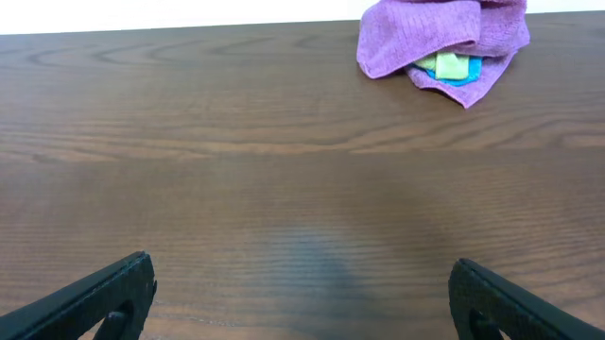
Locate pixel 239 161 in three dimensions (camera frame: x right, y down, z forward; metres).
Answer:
(-0.062, -0.008, 0.318)

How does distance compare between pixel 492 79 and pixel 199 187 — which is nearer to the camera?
pixel 199 187

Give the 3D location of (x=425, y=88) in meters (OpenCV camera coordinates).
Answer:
(0.162, -0.104, 0.393)

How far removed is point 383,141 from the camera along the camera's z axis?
0.330 meters

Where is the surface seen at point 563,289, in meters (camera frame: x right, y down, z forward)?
(0.188, 0.086, 0.217)

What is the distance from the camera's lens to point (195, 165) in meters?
0.316

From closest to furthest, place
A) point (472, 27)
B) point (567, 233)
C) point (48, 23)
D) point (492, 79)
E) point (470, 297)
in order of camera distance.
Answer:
point (470, 297) → point (567, 233) → point (472, 27) → point (492, 79) → point (48, 23)

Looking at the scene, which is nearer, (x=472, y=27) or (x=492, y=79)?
(x=472, y=27)

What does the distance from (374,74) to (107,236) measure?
35.6cm

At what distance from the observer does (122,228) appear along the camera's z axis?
268 millimetres

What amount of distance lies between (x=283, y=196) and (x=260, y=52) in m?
0.292

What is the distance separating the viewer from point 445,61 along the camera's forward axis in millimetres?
373

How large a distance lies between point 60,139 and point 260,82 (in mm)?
250

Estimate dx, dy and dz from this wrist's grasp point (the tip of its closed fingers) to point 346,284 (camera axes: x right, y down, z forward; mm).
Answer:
(35, 51, 131)

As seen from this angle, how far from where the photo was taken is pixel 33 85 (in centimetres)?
44.3

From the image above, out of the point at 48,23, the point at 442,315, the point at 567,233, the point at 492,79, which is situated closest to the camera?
the point at 442,315

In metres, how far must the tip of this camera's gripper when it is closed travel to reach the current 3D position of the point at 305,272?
0.146

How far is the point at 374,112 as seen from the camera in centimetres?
36.3

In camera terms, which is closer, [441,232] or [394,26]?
[441,232]

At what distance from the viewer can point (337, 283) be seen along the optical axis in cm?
22.7

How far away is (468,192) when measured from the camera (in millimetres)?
279

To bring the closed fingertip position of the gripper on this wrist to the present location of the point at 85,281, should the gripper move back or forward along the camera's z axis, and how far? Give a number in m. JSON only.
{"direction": "back", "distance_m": 0.023}

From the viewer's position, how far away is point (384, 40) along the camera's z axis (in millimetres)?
410

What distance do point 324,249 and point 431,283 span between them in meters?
0.082

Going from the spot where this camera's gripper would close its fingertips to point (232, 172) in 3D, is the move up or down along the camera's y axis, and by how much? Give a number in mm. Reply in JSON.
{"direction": "up", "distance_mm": 31}

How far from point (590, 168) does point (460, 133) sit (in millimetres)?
118

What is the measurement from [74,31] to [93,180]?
0.475 m
